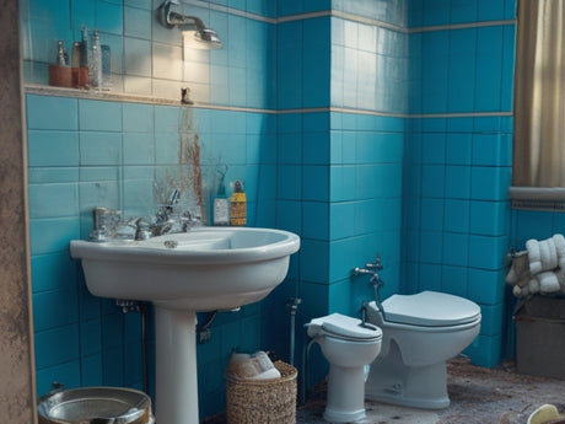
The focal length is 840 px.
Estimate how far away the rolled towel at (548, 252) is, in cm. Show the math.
Edge pixels: (547, 239), (550, 270)
Actual size ≈ 17.0 cm
Apparent size = √((550 - 547)² + (270 - 239)²) = 31 px
Distance = focal length · actual size / apparent size = 840 · 17.0 / 31 = 460.6 cm
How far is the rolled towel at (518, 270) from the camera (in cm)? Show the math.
Edge pixels: (517, 251), (517, 284)
Actual size ≈ 17.9 cm
Apparent size = 284 - 251 = 33 px
Distance = focal length · actual size / apparent size = 840 · 17.9 / 33 = 455.6 cm
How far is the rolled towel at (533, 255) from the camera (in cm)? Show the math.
Edge pixels: (531, 239), (535, 275)
Actual size ≈ 19.5 cm
Apparent size = √((535 - 531)² + (275 - 239)²) = 36 px
Distance = focal length · actual size / apparent size = 840 · 19.5 / 36 = 455.0 cm
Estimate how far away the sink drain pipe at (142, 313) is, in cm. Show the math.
Edge pixels: (119, 300), (148, 393)
Actual size ≈ 37.4 cm
Apparent size = √((148 - 119)² + (393 - 300)²) = 97 px
Distance = focal length · actual size / apparent size = 840 · 37.4 / 97 = 323.9 cm
